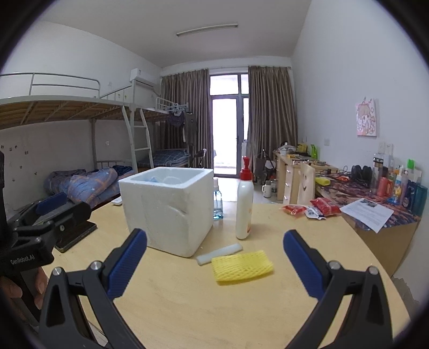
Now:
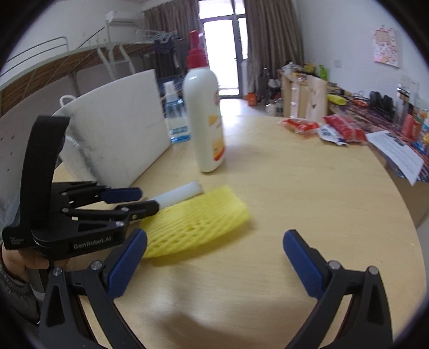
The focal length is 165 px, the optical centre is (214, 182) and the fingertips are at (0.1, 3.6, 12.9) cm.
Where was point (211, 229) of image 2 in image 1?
[255, 272]
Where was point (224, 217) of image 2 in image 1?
[262, 267]
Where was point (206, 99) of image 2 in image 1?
[249, 199]
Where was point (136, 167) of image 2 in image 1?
[203, 233]
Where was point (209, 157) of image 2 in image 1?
[245, 231]
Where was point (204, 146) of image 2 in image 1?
[243, 224]
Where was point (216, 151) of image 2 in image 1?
[248, 227]
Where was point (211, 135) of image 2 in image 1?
[248, 218]
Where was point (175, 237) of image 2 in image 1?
[238, 273]
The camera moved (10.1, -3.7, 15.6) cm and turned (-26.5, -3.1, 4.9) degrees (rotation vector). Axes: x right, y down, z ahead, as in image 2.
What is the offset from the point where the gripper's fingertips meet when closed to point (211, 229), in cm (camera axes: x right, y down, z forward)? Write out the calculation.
Same point in image 1: (255, 272)
Lens distortion: too large to triangulate
Depth ~ 15.3 cm
Right of the camera = (x - centre x) * depth / focal length = (211 - 214) * 15.3 / 165 = -0.3 cm
Down from the camera = (y - centre y) * depth / focal length = (229 - 182) * 15.3 / 165 = 4.4 cm
From the fingertips = (right, down, depth) - fingertips = (-0.3, 4.4, 15.3) - (0.1, 3.6, 12.9) = (-0.4, 0.8, 2.4) cm
Between the fingers? no
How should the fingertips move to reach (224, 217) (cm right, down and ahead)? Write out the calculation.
Same point in image 1: (262, 267)
Lens distortion: too large to triangulate
Depth ~ 16.1 cm
Right of the camera = (x - centre x) * depth / focal length = (224 - 214) * 16.1 / 165 = 1.0 cm
Down from the camera = (y - centre y) * depth / focal length = (217 - 182) * 16.1 / 165 = 3.4 cm
From the fingertips = (right, down, depth) - fingertips = (1.0, 3.4, 16.1) - (0.1, 3.6, 12.9) = (0.9, -0.2, 3.2) cm
Between the fingers? no
